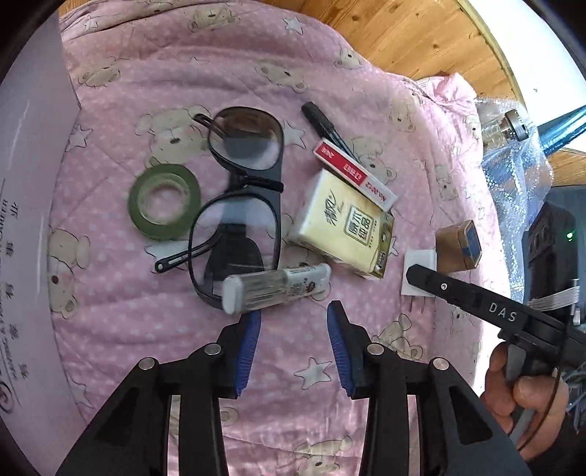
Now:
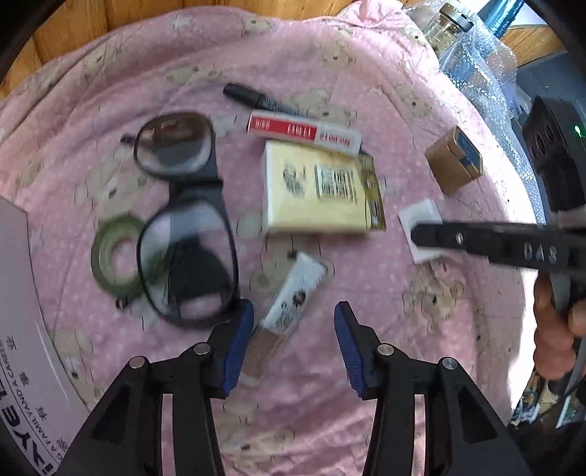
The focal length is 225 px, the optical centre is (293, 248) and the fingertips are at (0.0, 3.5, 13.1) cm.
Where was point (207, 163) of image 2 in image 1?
[272, 167]
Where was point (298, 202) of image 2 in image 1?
[328, 228]
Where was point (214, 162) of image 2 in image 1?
[279, 169]
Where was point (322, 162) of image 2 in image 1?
[357, 204]
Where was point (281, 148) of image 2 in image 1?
[332, 179]
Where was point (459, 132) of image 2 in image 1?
[472, 226]
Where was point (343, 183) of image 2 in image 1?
[366, 228]
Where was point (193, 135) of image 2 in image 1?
[262, 133]
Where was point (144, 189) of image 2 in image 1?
[204, 153]
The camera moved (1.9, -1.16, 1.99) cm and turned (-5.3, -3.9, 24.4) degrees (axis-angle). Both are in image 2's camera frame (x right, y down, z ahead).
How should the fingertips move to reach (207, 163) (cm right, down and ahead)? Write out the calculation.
Match in image 1: (272, 167)
Lens distortion: too large to triangulate
Depth by eye ≈ 11.3 cm
Right of the camera ≈ -4.8 cm
Down from the camera ≈ -4.7 cm
From the fingertips = (right, down, depth) - fingertips = (-4.8, -4.7, 11.3) - (0.0, 3.5, 13.1) = (-4.8, -8.2, -1.8) cm
Would closing now pinch that exact spot? no
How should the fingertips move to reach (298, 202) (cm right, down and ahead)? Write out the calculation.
Match in image 1: (328, 228)
Lens distortion: small
Corrected for the turn = (328, 228) rotated by (5.3, 3.9, -24.4) degrees = (328, 191)
Shift in x = 328 - 298 = 30 px
Pixels from centre = 328 - 293 = 35 px
Depth = (focal length · move right - pixels from centre · move ahead) / shift = (225 · 1.9 - 35 · 1.99) / 30 = (427.5 - 69.65) / 30 = 357.85 / 30 = 11.9 cm
Right of the camera = (x - centre x) · depth / focal length = (298 - 293) · 11.9 / 225 = 0.3 cm
Down from the camera = (y - centre y) · depth / focal length = (202 - 248) · 11.9 / 225 = -2.4 cm
From the fingertips = (right, down, depth) - fingertips = (0.3, -2.4, 11.9) - (0.0, 3.5, 13.1) = (0.3, -5.9, -1.2) cm
Would closing now pinch that exact spot? no
